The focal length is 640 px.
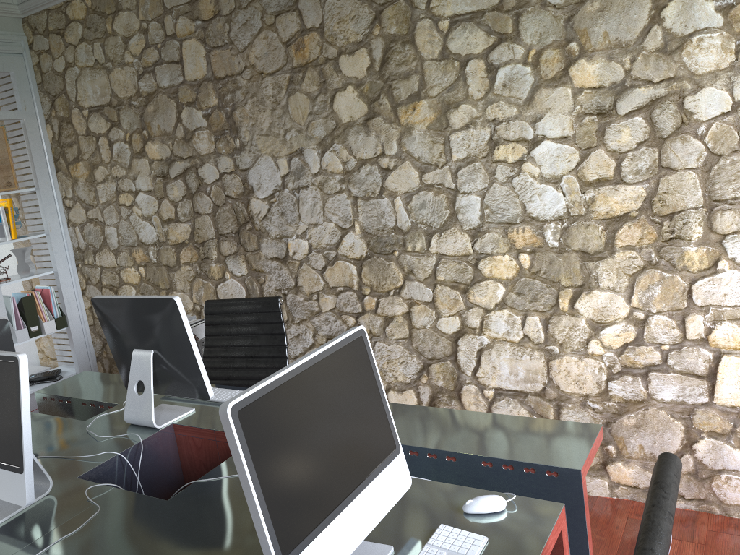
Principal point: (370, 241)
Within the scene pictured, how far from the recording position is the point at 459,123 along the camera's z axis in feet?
9.13

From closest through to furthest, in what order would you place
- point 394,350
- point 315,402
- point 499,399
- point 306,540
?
point 306,540, point 315,402, point 499,399, point 394,350

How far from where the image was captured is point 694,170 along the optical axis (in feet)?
7.74

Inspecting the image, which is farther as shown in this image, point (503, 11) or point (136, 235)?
point (136, 235)

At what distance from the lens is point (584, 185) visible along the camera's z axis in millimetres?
2573

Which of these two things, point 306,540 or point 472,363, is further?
point 472,363

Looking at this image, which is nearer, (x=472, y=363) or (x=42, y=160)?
(x=472, y=363)

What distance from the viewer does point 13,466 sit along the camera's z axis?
5.81ft

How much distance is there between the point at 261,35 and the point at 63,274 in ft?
7.51

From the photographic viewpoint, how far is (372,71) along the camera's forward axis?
2.96m

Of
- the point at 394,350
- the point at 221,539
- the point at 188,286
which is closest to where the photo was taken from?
the point at 221,539

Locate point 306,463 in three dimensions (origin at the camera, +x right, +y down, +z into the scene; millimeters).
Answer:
(-128, 448, 1291)

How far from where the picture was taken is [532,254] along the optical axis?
2741 mm

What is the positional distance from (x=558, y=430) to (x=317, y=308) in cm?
174

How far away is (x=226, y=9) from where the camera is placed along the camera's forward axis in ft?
10.9

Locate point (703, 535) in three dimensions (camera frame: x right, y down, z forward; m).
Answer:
(1.28, 1.12, 2.45)

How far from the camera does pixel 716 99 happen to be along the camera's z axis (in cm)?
227

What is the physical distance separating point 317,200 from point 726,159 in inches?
71.7

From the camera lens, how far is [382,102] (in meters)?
2.95

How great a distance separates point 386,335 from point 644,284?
1.24 m

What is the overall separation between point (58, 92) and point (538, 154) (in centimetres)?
318

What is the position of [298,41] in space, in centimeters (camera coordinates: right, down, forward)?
(-35, -98, 313)

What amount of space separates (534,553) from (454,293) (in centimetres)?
165
